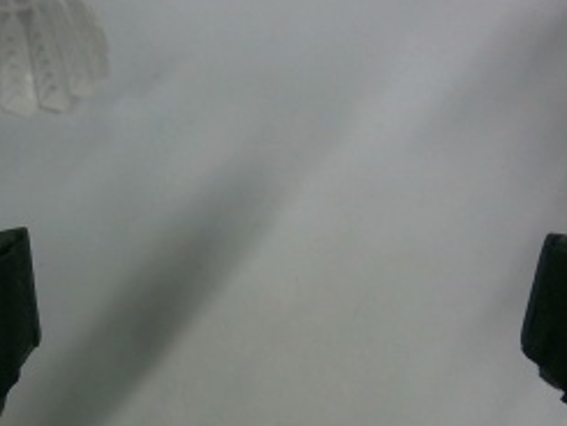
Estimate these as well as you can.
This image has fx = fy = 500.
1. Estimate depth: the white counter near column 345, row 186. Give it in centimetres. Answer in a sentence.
The range from the camera to the white counter near column 345, row 186 is 18.8 centimetres.
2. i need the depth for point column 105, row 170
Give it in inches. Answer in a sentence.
Point column 105, row 170 has a depth from the camera of 6.4 inches.
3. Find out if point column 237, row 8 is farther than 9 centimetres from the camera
yep
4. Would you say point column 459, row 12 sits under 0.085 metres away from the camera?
nope
